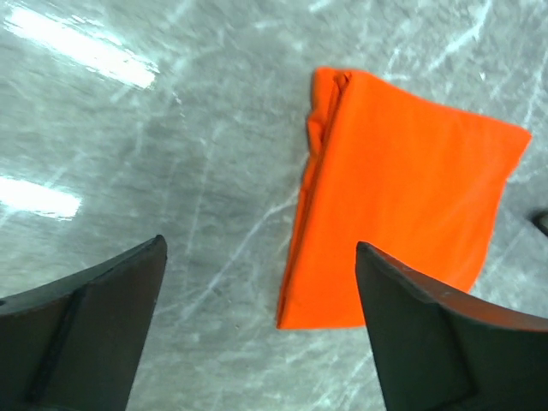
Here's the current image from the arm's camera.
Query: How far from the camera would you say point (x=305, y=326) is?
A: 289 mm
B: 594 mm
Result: A
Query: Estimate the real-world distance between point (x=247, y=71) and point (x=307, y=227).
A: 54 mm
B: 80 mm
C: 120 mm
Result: C
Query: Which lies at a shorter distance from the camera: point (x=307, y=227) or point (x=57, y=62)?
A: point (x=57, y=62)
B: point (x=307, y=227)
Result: A
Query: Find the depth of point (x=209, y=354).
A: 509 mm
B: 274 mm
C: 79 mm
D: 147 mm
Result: B
